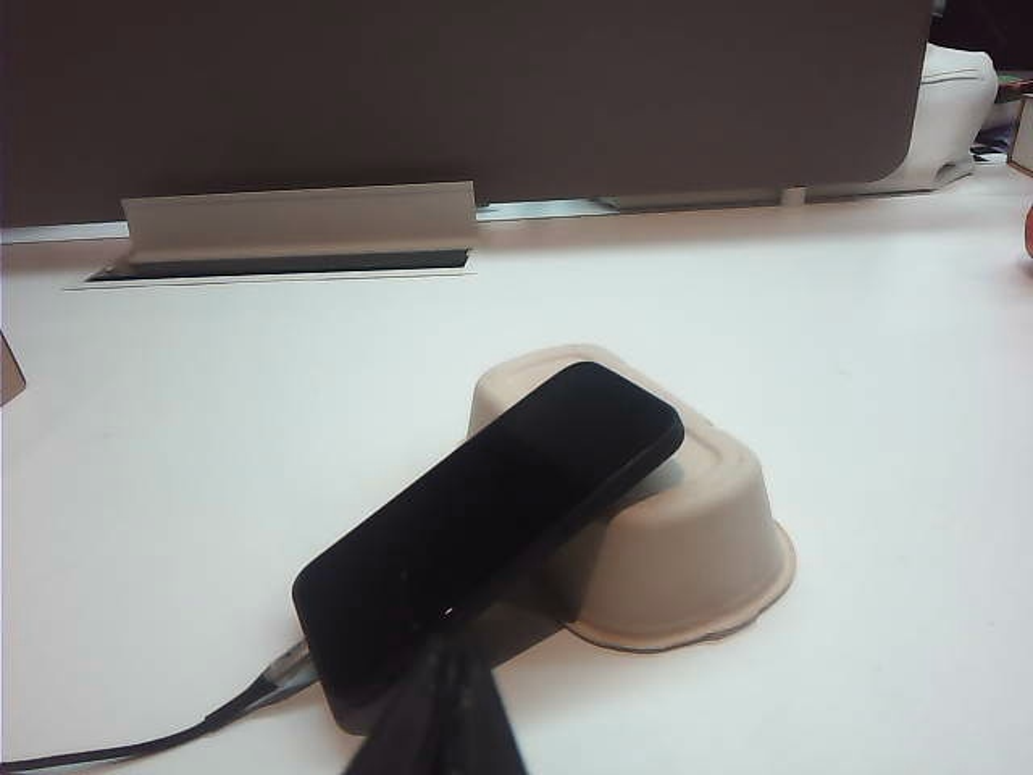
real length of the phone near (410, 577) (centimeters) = 16.4
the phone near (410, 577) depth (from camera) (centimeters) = 27.7
